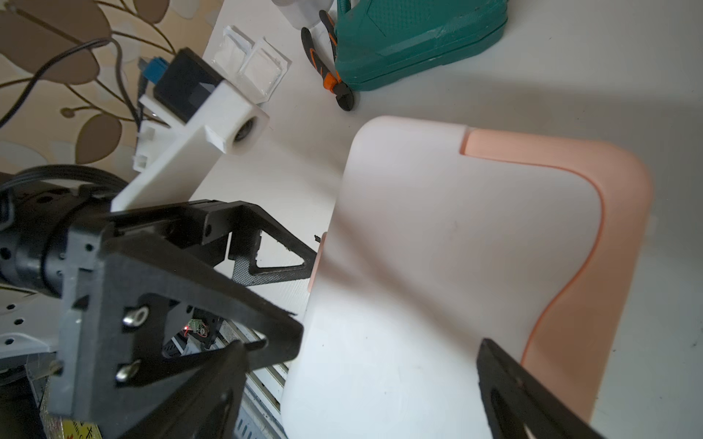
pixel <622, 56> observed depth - 23.2 cm
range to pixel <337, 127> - 35.4 cm
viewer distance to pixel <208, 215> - 16.0 cm
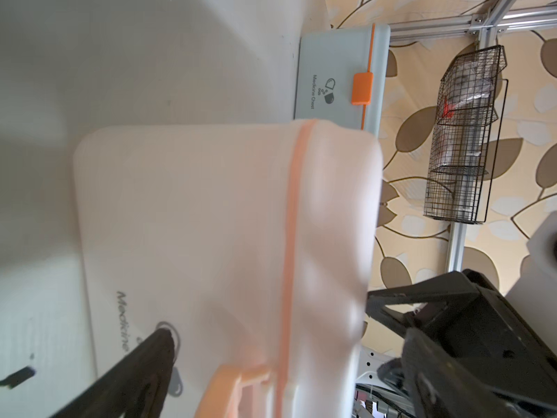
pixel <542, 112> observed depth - 56.4 cm
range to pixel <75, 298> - 13.9 cm
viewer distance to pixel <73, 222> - 13.3 cm
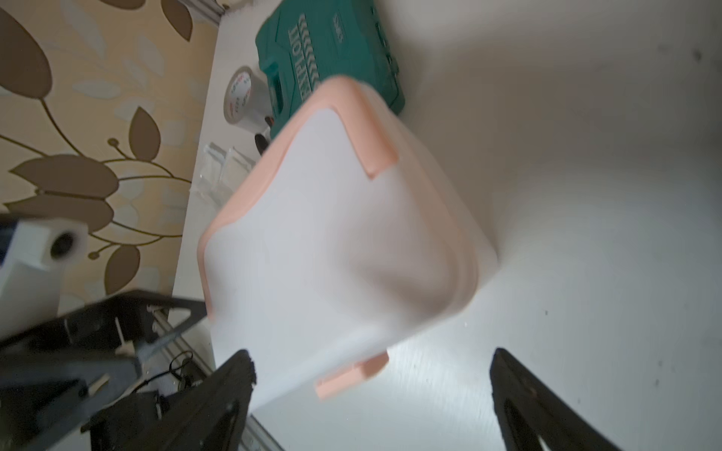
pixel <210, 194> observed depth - 53.2 cm
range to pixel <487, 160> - 24.7 cm
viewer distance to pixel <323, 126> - 14.2 cm
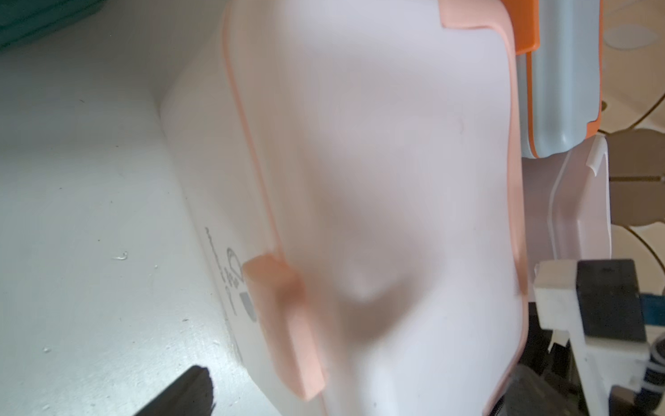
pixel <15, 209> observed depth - 16.0 cm
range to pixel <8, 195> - 15.8 cm
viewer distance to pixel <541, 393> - 7.3 cm
